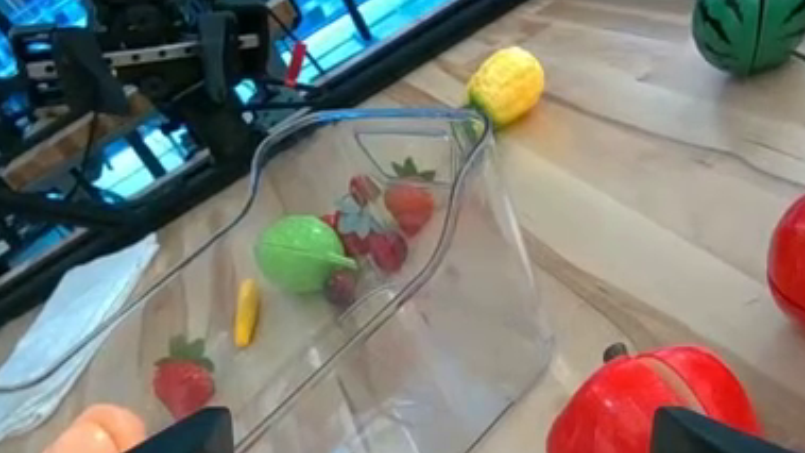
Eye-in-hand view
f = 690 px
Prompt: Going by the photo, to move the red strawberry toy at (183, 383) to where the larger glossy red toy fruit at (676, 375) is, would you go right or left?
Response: right

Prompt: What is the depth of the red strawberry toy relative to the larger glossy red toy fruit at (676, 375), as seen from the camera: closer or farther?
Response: farther

